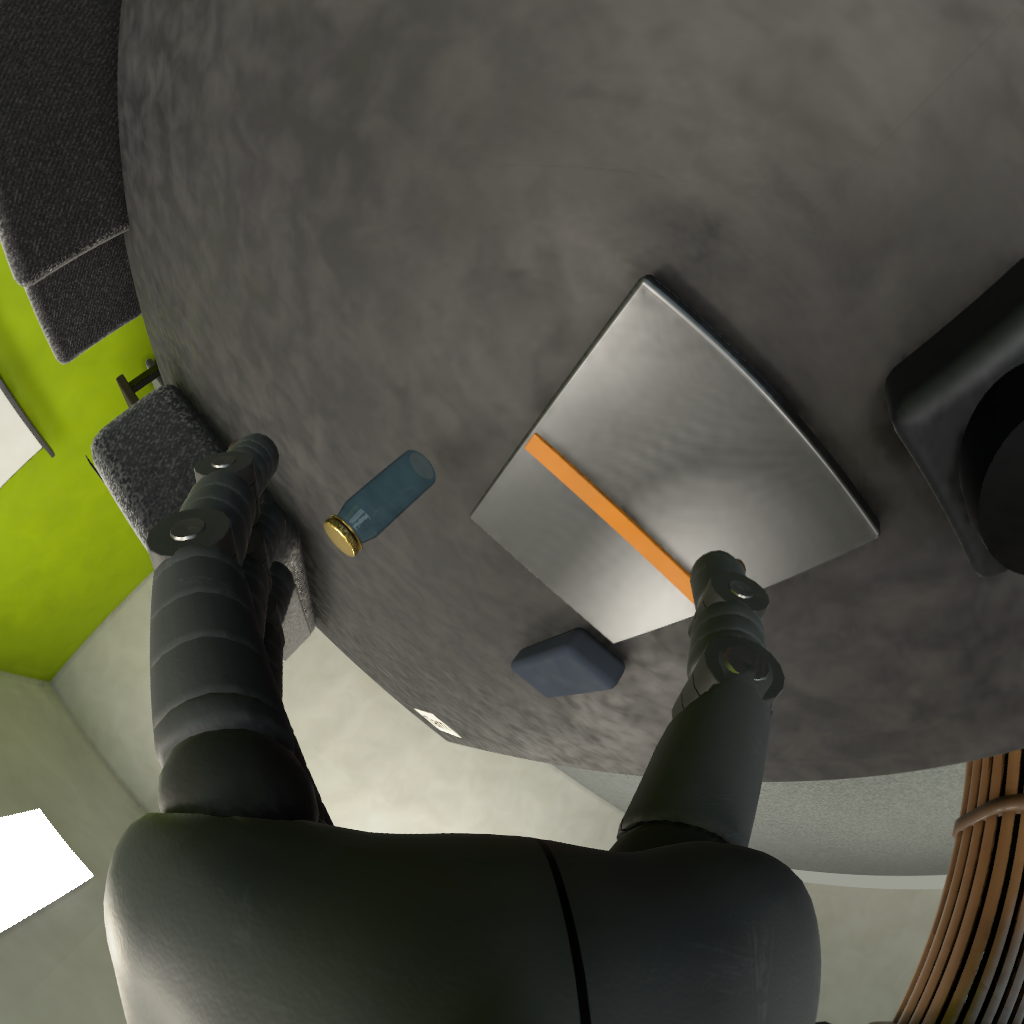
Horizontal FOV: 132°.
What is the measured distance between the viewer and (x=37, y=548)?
182.3 cm

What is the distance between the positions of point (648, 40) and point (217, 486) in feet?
0.630

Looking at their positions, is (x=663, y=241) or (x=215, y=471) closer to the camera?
(x=215, y=471)

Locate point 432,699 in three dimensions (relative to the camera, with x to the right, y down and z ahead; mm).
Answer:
(-200, 471, 1033)

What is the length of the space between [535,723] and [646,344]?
62.8 cm

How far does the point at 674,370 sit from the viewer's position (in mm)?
163

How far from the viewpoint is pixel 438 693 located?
927 mm

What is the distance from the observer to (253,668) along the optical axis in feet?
0.155

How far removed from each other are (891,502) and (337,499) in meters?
0.520

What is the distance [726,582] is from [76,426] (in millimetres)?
3210

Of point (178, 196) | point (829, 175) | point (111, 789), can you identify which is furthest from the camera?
point (111, 789)

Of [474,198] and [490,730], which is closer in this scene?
[474,198]

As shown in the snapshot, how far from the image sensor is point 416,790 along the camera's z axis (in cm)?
361.1

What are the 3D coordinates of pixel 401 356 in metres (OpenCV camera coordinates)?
(-0.072, -0.101, 0.271)

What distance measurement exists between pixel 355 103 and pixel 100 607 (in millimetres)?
4841

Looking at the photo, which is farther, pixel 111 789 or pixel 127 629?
pixel 127 629

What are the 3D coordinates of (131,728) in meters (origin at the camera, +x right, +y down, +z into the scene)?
(-3.606, 2.052, 2.734)

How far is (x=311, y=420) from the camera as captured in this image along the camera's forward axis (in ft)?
1.348

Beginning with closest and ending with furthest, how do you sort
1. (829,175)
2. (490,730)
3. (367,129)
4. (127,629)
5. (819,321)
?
(829,175) → (819,321) → (367,129) → (490,730) → (127,629)

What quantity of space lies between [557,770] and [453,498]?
4773mm

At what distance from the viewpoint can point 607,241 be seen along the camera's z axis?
153 millimetres

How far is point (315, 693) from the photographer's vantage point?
3.674 m

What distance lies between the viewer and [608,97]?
109mm
